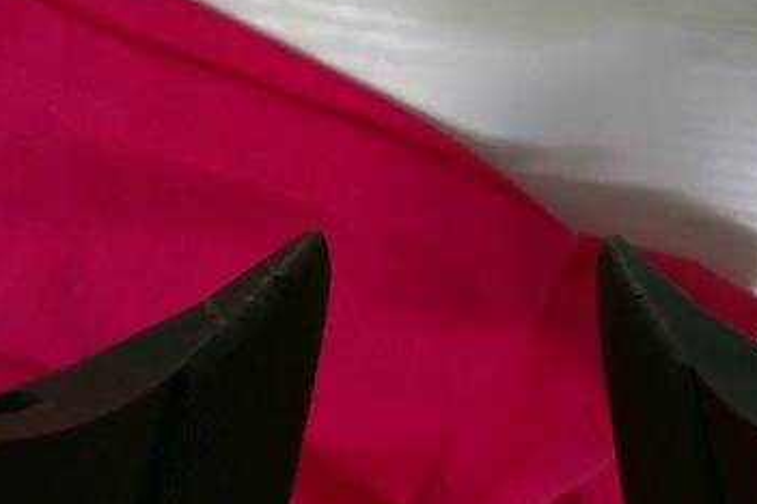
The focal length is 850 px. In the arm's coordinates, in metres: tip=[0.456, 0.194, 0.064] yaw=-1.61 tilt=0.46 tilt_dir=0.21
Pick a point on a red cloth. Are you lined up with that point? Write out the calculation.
Red cloth: at (46, 149)
Where the gripper would land: (494, 140)
Error right in the picture ~ -0.104 m
Error up in the picture ~ -0.003 m
Picture right, in the arm's axes = (cos(yaw), sin(yaw)) = (cos(-1.61), sin(-1.61)) = (-0.039, -0.999)
Picture up, in the arm's axes = (-sin(yaw), cos(yaw)) = (0.999, -0.039)
Move = error right * picture right + error up * picture up = -0.104 * (-0.039, -0.999) + (-0.003) * (0.999, -0.039) = (0.001, 0.104) m
Goal = tip + move = (0.456, 0.194) + (0.001, 0.104) = (0.457, 0.298) m
Distance to move = sqrt(0.001**2 + 0.104**2) = 0.104 m
Lined up (within 0.02 m)? 0.104 >= 0.02, so no
